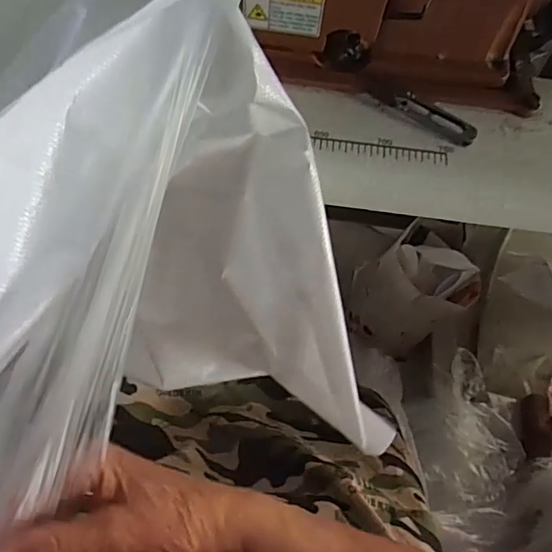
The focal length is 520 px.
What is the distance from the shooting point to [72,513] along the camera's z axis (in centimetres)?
27.4

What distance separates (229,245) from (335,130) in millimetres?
133

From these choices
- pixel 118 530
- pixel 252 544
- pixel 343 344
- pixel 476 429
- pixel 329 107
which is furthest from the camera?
pixel 476 429

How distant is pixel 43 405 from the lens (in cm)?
28.2

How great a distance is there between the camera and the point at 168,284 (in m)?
0.465

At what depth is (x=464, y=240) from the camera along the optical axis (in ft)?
3.063

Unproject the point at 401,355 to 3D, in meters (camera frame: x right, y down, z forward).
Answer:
(0.240, 0.152, 0.996)

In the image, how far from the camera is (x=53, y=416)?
28.0cm

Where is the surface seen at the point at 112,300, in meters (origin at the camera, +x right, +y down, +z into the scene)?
(-0.094, 0.014, 0.300)

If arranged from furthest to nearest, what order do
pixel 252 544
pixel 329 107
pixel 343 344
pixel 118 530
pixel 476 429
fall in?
pixel 476 429 → pixel 329 107 → pixel 343 344 → pixel 252 544 → pixel 118 530

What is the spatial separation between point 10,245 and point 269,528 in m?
0.221

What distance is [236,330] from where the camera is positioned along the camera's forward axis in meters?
0.466

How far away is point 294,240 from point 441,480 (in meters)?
0.702

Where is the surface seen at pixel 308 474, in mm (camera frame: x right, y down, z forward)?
(32, 193, 506)

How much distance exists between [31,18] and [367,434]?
1.285ft

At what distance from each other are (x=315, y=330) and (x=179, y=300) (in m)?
0.145

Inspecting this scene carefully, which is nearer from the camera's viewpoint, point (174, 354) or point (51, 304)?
point (51, 304)

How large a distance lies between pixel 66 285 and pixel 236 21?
0.206m

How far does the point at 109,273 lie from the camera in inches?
12.06

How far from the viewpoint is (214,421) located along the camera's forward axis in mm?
581

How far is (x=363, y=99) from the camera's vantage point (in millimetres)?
438

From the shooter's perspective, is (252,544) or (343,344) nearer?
(252,544)

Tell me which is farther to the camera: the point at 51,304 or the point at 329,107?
the point at 329,107
